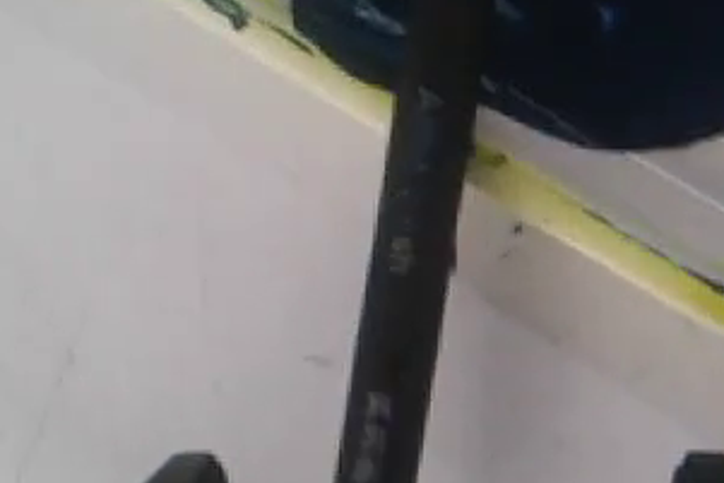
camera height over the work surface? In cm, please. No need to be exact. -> roughly 18 centimeters
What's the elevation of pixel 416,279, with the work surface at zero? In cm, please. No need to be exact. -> roughly 2 centimeters
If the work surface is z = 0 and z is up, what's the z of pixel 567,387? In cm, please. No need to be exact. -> roughly 0 centimeters
